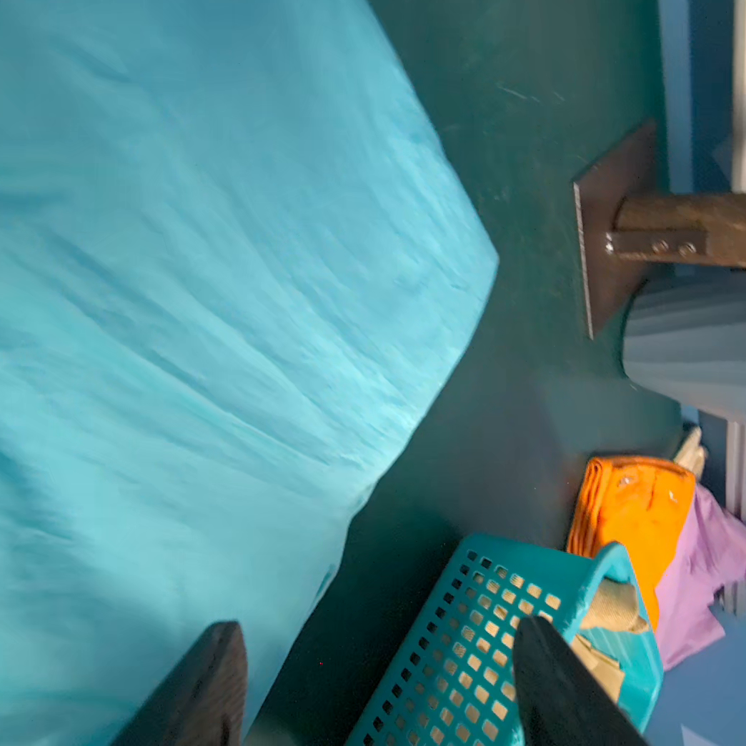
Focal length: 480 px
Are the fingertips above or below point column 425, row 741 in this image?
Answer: above
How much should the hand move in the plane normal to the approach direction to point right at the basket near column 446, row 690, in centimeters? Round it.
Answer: 4 cm to the right, then 22 cm down
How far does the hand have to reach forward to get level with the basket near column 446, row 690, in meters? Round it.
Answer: ~0.11 m
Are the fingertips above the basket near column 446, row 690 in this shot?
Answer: yes
